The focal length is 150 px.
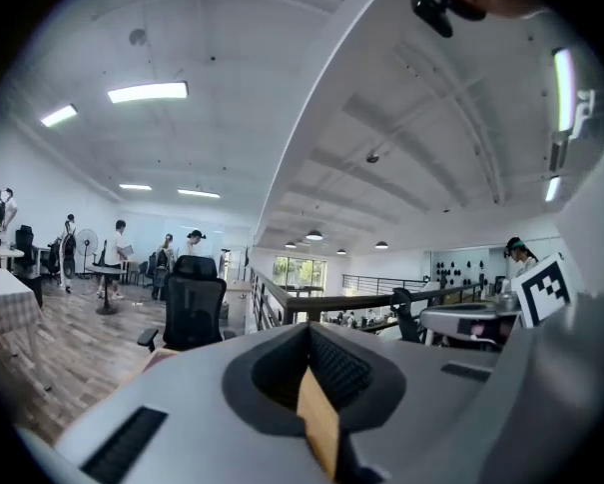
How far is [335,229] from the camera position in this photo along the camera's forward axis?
23.747 feet

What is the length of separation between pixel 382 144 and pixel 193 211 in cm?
562.7

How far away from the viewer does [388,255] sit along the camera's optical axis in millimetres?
6400

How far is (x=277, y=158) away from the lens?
11.247 feet

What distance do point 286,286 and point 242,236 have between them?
13.042 feet

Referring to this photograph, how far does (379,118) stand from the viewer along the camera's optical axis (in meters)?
1.903

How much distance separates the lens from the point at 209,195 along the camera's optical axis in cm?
362.9

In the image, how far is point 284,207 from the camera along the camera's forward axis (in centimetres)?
580.9

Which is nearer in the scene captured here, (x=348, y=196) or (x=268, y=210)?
(x=268, y=210)

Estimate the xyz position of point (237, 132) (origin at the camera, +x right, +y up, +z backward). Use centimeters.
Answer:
(-133.3, 225.2, -259.2)

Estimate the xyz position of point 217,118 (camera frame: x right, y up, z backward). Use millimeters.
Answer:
(-1601, 2337, -2184)

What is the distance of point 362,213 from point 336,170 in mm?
2609

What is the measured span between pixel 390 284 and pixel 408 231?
8.119 ft

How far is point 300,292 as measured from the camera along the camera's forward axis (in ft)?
26.284

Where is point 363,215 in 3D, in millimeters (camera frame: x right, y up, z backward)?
(2495, 1086, -5774)

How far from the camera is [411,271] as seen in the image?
535.4cm

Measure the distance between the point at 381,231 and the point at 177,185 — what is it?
8.624 m

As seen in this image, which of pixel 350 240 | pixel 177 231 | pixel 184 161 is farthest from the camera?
pixel 350 240

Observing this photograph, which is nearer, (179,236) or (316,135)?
(316,135)

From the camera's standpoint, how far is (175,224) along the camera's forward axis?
160.44 inches

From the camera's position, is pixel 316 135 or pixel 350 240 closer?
pixel 316 135

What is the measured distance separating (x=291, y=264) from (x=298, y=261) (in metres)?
0.409

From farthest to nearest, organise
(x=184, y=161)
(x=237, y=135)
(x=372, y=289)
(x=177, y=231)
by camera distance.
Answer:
1. (x=372, y=289)
2. (x=177, y=231)
3. (x=184, y=161)
4. (x=237, y=135)
